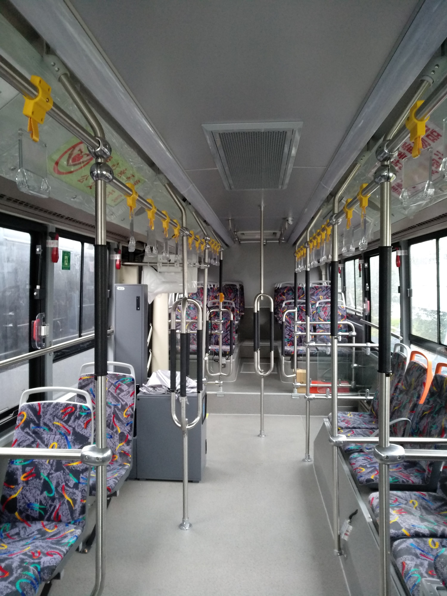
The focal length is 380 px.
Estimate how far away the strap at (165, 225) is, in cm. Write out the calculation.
Opposite edges: (165, 210), (165, 237)
Actual size: about 14.0 cm
Size in the image = 237 - 210 = 27 px
Depth = focal length * actual size / size in the image = 380 * 14.0 / 27 = 197.0 cm
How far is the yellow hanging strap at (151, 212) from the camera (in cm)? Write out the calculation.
Opposite edges: (152, 200), (150, 229)
Actual size: about 13.2 cm
Size in the image = sqrt((152 - 150)^2 + (229 - 200)^2) = 29 px
Depth = focal length * actual size / size in the image = 380 * 13.2 / 29 = 173.0 cm
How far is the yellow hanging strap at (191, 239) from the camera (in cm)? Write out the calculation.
Opposite edges: (192, 230), (190, 249)
Actual size: about 13.5 cm
Size in the image = sqrt((192 - 190)^2 + (249 - 230)^2) = 19 px
Depth = focal length * actual size / size in the image = 380 * 13.5 / 19 = 270.0 cm
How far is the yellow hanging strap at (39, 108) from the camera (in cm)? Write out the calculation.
Opposite edges: (47, 83), (31, 138)
Actual size: about 12.8 cm
Size in the image = sqrt((47 - 31)^2 + (138 - 83)^2) = 57 px
Depth = focal length * actual size / size in the image = 380 * 12.8 / 57 = 85.3 cm
